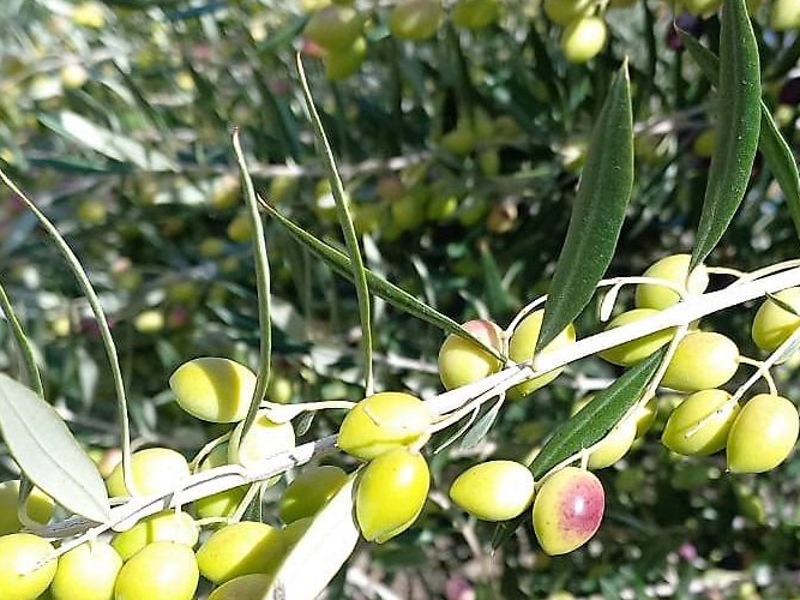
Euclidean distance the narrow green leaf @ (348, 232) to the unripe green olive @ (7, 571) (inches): 3.4
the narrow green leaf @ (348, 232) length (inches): 2.5
